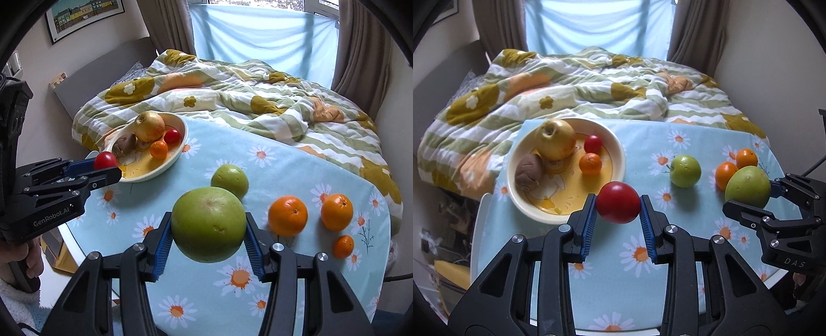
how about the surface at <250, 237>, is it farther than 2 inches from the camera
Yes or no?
yes
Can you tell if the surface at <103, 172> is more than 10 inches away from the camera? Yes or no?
no
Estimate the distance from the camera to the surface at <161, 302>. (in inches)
6.6 inches
